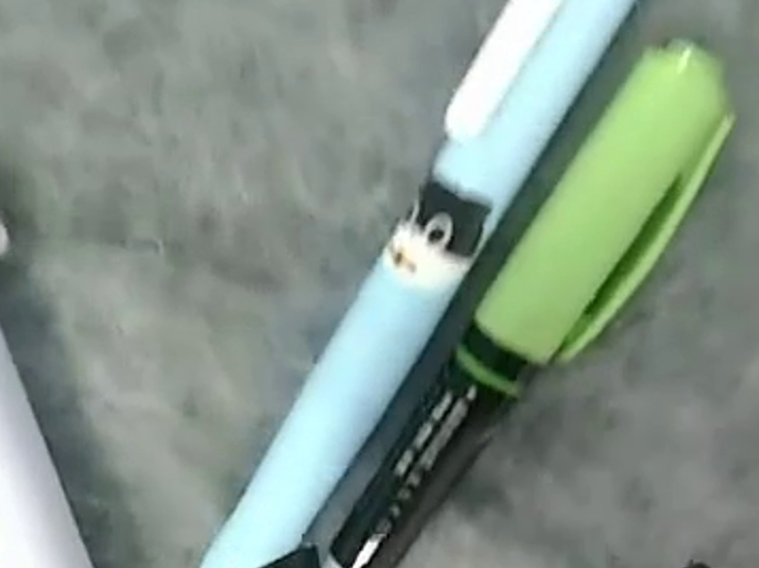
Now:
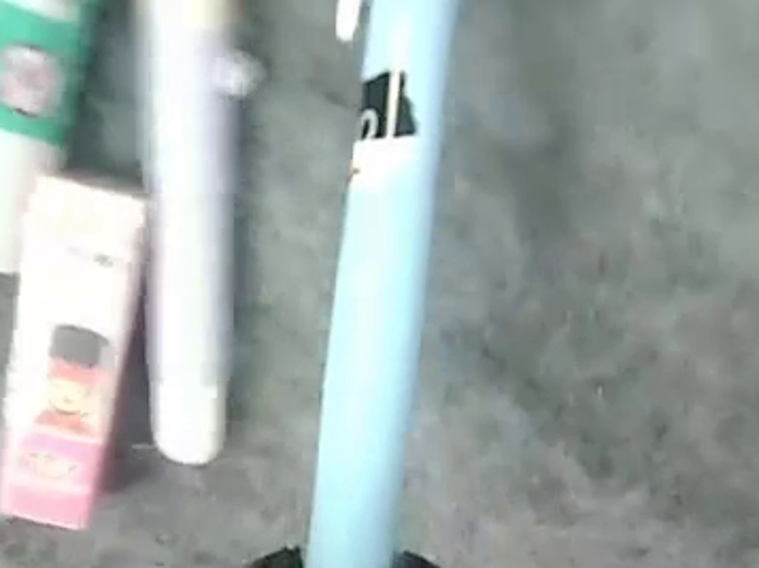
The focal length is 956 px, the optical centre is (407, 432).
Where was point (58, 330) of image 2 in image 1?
out of view
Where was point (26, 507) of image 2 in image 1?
out of view
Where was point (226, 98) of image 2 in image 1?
out of view
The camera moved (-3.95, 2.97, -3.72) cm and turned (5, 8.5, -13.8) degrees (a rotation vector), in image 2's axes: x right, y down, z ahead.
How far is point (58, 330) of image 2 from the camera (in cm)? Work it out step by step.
Match in image 1: out of view, so can't triangulate
Estimated depth: about 15.6 cm
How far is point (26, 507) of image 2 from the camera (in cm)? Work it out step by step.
Match in image 1: out of view, so can't triangulate
Estimated depth: about 16.5 cm
